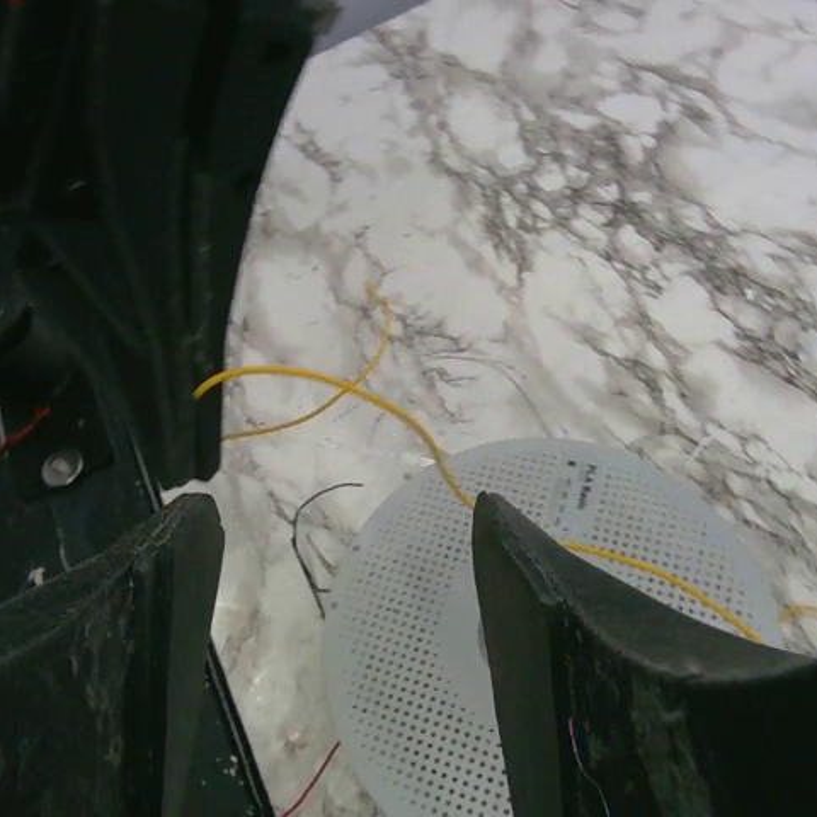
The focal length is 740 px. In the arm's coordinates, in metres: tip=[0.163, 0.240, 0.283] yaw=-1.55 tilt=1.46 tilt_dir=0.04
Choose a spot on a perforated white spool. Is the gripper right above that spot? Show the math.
Perforated white spool: at (409, 676)
Spot straight below the gripper: (454, 715)
Error right in the image ≈ -0.019 m
Error up in the image ≈ 0.017 m
Image right, in the arm's axes = (cos(yaw), sin(yaw)) = (cos(-1.55), sin(-1.55)) = (0.021, -1.000)
Image up, in the arm's axes = (-sin(yaw), cos(yaw)) = (1.000, 0.021)
Move = error right × image right + error up × image up = -0.019 × (0.021, -1.000) + 0.017 × (1.000, 0.021) = (0.017, 0.019) m
Target = tip + move = (0.163, 0.240) + (0.017, 0.019) = (0.180, 0.259) m
Distance to move = √(0.017² + 0.019²) = 0.025 m
Lined up (within 0.02 m)? 0.025 ≥ 0.02, so no
